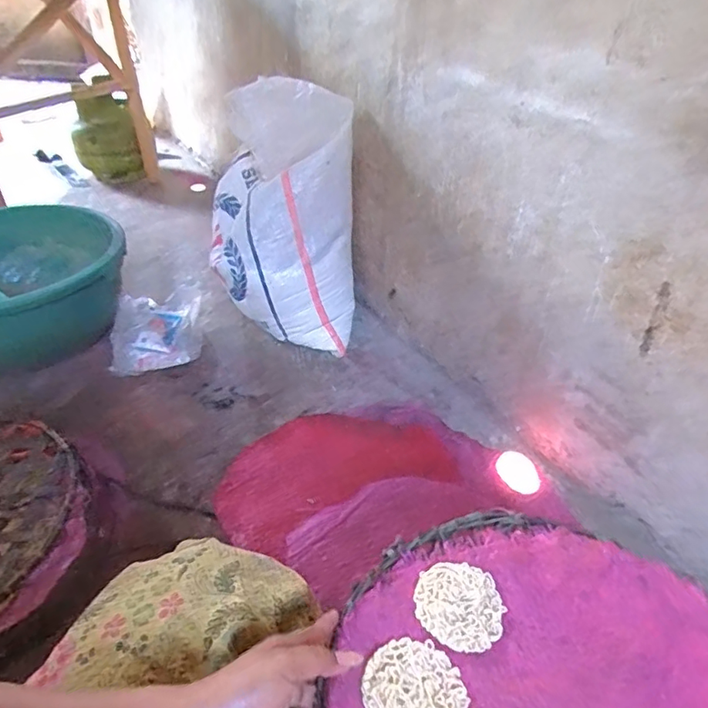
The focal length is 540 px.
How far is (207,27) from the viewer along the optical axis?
5.527ft

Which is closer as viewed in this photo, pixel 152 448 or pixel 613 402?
pixel 613 402

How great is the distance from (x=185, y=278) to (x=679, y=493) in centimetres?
110.0

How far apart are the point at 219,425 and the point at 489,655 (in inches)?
23.83

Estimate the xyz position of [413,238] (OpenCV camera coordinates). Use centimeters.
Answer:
(11.3, -21.8, 101.6)

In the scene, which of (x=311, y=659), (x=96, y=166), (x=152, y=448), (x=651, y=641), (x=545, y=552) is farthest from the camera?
(x=96, y=166)

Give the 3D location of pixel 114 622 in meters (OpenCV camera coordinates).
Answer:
(-0.203, 0.228, 0.457)

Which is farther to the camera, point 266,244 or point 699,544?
point 266,244

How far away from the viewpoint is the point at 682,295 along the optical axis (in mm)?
599

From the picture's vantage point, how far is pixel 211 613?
442mm

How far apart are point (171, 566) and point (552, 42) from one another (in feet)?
2.330

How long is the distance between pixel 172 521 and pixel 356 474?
10.96 inches

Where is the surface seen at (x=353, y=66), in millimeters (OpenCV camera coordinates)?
(-1, -538, 1007)

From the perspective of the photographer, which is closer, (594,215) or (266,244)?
(594,215)

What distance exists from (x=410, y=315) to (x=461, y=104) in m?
0.413

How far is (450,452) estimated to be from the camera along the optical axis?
0.881 metres

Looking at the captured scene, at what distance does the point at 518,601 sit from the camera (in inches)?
18.78

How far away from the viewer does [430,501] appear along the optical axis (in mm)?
796

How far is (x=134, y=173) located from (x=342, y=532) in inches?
61.92

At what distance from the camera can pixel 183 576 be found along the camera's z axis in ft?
1.558

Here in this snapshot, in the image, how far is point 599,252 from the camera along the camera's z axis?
26.43 inches

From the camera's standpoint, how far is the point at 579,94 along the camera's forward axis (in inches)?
25.05

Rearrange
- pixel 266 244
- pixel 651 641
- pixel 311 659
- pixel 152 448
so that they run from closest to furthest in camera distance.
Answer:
1. pixel 311 659
2. pixel 651 641
3. pixel 152 448
4. pixel 266 244
